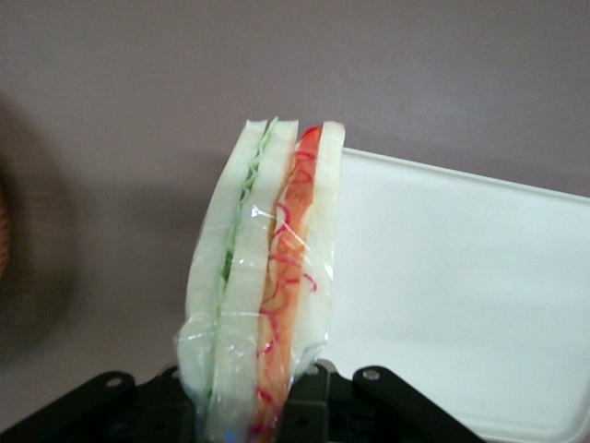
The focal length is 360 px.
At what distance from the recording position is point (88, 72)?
1.005 ft

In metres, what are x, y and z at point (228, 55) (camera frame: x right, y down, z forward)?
(-0.060, -0.147, 0.308)

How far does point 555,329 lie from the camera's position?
368mm

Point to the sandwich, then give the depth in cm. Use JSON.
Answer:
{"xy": [267, 277], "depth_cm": 12.1}

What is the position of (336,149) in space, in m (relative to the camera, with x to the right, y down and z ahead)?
(0.017, -0.033, 0.151)

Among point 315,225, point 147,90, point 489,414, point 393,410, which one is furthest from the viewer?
point 489,414

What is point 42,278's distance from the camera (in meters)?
0.337

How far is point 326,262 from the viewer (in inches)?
5.06

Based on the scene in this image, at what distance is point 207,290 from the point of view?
122 millimetres

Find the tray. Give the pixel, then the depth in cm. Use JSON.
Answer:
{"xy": [460, 305], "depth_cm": 35.9}

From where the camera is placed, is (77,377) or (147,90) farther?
(77,377)

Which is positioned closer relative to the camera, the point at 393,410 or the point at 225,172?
the point at 393,410

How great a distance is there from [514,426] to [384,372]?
38.5 centimetres

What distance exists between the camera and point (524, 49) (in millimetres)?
315

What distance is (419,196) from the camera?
0.337 m

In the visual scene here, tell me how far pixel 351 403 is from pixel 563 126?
1.154ft

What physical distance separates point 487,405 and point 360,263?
21.6 cm

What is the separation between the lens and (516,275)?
1.167 feet

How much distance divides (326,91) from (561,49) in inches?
8.36
